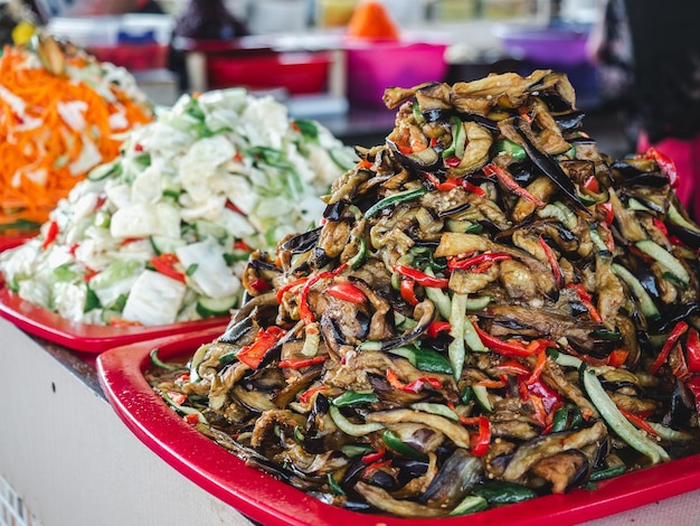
Prompt: Can you estimate how long the red chili pepper strip at pixel (511, 345) is in millimetres? Digits only.
Response: 56

Prompt: Set the gripper width for the cucumber slice at pixel (620, 420): how wide is it in millimetres? Digits only.
Response: 12

Prompt: What's the physical length of the cucumber slice at pixel (620, 420) in millimetres? Digits only.
Response: 91

Prompt: Any idea how far the cucumber slice at pixel (620, 420) is from the red chili pepper strip at pixel (511, 345) in millimetres? Digits only.
Response: 99

